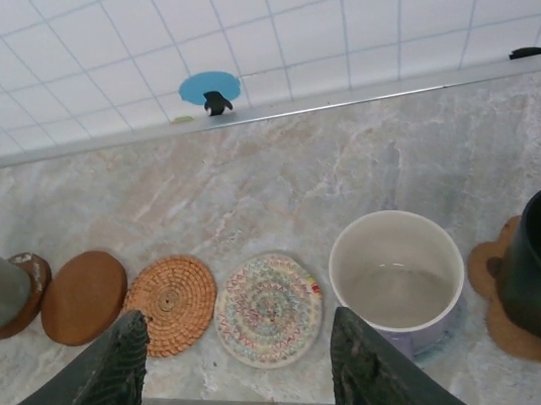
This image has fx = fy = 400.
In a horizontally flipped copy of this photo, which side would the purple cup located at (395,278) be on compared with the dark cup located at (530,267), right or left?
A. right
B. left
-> A.
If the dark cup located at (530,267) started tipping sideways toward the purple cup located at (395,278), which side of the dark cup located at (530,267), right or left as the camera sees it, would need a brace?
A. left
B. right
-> A.
